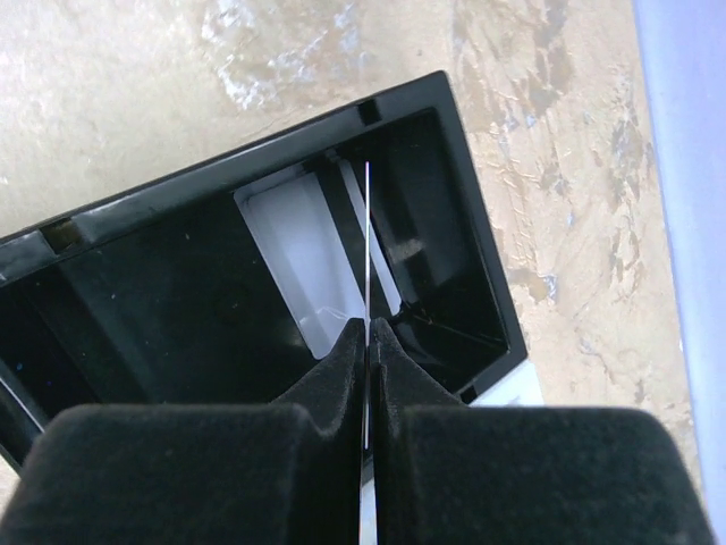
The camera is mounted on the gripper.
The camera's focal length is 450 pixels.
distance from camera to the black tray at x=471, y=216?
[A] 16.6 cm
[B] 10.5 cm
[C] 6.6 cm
[A]
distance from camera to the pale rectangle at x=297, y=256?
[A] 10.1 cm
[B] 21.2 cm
[B]
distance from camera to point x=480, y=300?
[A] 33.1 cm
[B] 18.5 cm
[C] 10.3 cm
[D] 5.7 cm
[B]
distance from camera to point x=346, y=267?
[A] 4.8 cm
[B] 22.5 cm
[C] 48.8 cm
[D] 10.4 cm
[B]
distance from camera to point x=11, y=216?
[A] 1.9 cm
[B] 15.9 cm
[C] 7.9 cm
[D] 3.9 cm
[B]
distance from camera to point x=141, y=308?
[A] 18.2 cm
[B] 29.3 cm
[A]
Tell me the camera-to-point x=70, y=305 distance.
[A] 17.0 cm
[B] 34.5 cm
[A]
